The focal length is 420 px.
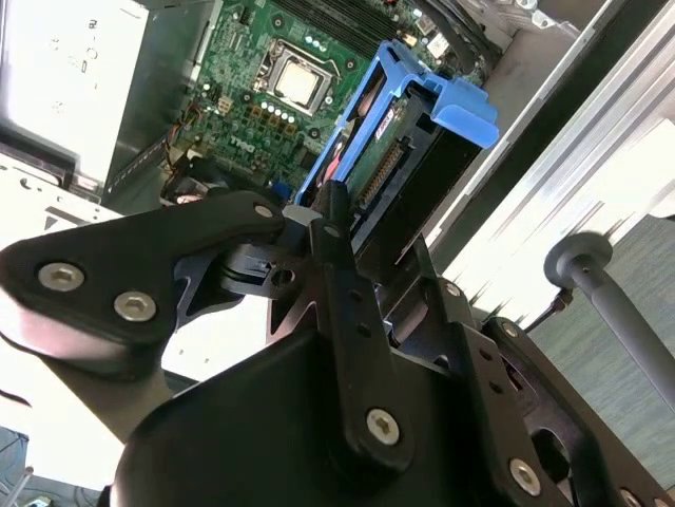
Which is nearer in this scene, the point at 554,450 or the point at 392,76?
the point at 554,450

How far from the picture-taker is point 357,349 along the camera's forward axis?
7.9 centimetres

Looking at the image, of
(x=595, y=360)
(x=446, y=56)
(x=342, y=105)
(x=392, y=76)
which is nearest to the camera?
(x=392, y=76)

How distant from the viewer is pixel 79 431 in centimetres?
6.5

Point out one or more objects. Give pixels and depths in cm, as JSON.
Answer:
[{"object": "disk", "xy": [396, 138], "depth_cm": 12.7}]

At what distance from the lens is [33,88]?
10.70 inches

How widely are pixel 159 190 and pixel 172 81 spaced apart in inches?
3.79

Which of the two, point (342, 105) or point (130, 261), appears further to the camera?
point (342, 105)

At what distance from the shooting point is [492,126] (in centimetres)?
11.4

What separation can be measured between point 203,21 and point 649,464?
2918mm

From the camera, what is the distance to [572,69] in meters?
0.247

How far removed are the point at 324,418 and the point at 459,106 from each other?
88 millimetres

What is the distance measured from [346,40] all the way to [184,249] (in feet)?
1.144

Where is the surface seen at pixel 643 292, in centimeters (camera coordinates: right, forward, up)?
(118.7, 159.7, -15.8)

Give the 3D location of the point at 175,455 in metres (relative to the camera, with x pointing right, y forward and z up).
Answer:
(-0.022, 0.055, -0.027)

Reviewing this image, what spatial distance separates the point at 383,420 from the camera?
0.068 metres

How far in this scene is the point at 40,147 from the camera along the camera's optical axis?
0.966 feet

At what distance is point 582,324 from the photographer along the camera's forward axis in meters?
1.703
